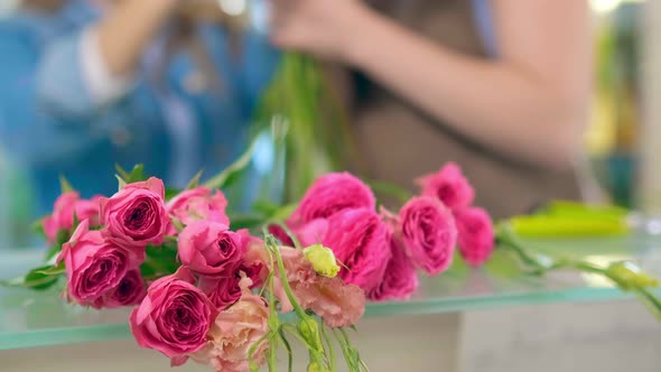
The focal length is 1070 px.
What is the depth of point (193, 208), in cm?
70.8
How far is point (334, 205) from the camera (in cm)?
75.4
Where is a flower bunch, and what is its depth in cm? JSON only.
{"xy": [390, 233], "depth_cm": 73.7}
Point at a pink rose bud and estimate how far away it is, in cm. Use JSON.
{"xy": [174, 317], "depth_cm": 63.3}
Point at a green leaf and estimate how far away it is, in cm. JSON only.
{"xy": [159, 261], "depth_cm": 72.5}
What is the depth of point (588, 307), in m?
0.846
